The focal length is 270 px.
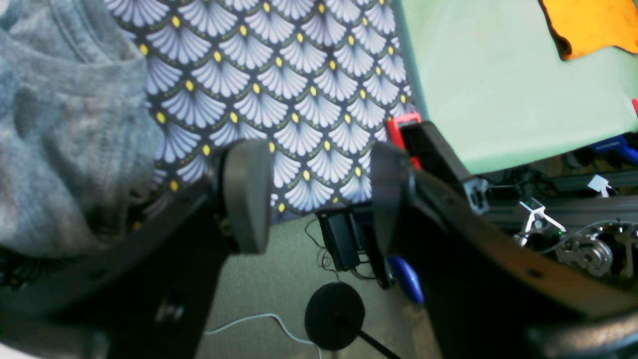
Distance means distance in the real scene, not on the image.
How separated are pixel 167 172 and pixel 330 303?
92.3 centimetres

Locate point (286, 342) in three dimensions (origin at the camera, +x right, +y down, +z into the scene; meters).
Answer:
(-0.109, 0.532, 0.890)

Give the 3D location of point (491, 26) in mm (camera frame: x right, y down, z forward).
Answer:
(178, -159, 282)

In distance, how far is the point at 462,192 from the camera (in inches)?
6.96

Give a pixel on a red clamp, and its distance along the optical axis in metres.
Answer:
[398, 125], 0.211 metres

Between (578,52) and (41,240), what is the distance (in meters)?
0.545

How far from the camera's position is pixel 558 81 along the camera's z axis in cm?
32.6

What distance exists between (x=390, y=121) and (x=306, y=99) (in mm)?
69

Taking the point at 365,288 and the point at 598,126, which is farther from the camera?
the point at 365,288

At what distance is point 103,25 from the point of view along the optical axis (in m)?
0.124

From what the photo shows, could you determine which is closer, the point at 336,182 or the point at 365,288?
the point at 336,182

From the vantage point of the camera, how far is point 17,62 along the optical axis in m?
0.113

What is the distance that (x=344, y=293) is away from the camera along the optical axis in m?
0.981

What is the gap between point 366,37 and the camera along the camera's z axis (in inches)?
8.28

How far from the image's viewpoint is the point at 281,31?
0.188 m

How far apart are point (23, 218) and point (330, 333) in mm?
994

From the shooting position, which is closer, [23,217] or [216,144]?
[23,217]

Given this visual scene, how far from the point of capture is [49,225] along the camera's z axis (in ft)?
0.345
